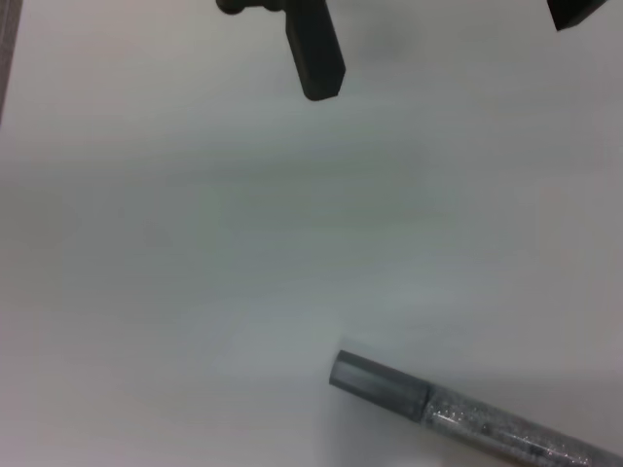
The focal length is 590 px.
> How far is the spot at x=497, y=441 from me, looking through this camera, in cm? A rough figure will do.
Approximately 19 cm.
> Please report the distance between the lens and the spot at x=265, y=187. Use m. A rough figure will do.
Approximately 0.23 m.
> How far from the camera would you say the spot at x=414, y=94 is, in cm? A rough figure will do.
Approximately 24 cm.
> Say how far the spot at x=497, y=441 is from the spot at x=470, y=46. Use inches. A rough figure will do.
Approximately 6 in.
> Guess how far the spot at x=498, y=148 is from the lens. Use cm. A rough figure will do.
Approximately 23 cm.
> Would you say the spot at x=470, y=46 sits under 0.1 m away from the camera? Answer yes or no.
No.
